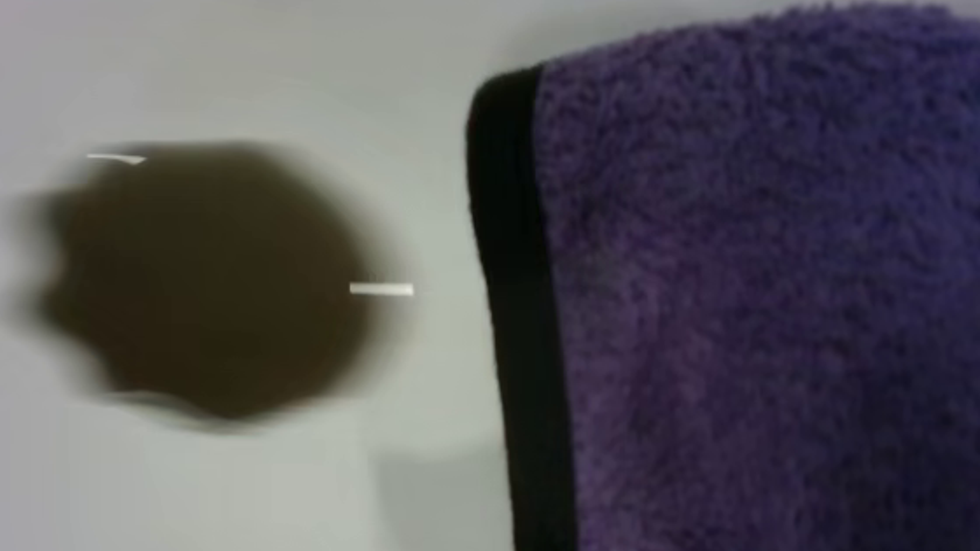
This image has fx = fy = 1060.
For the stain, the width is 63 mm.
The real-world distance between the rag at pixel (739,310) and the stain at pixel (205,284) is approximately 131 mm.
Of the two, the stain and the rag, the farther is the stain.
